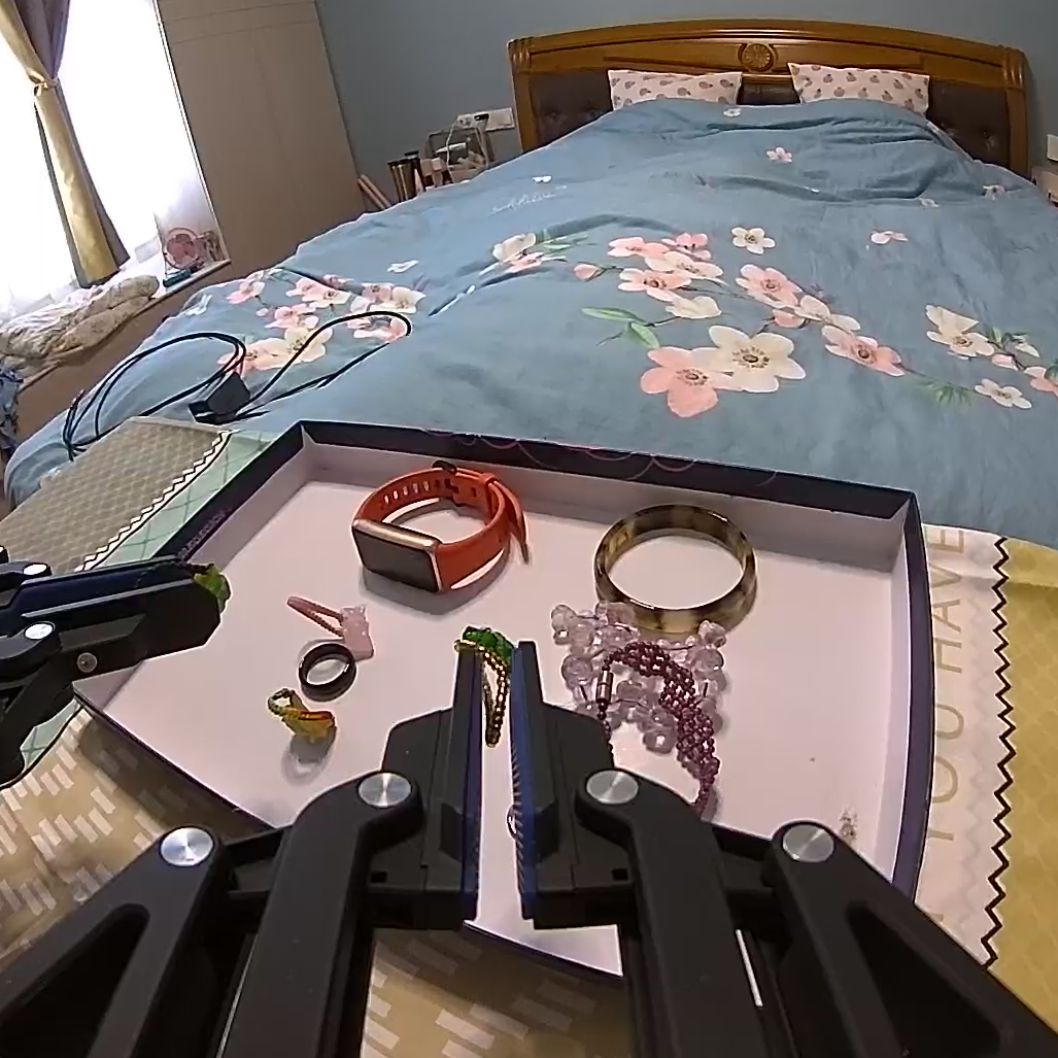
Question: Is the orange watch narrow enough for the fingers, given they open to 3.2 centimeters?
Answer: no

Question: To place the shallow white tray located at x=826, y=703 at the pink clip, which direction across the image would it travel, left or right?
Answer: left

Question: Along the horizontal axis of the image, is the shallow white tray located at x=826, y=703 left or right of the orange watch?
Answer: right

